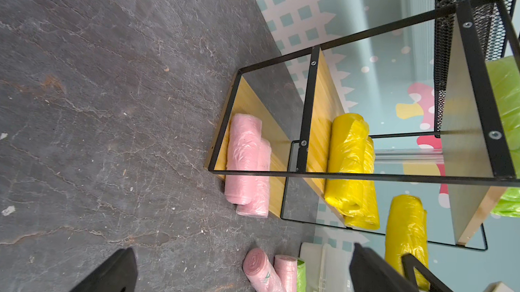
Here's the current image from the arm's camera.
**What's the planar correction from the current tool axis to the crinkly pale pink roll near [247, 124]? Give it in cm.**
It's 1.4 cm to the right and 8.2 cm down in the gripper's frame.

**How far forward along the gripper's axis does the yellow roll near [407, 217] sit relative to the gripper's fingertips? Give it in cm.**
About 21.9 cm, forward only.

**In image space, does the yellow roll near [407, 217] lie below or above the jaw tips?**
In the image, the yellow roll near [407, 217] is above the jaw tips.

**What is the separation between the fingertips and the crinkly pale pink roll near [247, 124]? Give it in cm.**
Something like 31.8 cm.

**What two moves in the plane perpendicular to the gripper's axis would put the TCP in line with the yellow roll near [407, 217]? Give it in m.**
The sideways and vertical offset from the gripper's axis to the yellow roll near [407, 217] is 0.278 m to the right and 0.201 m down.

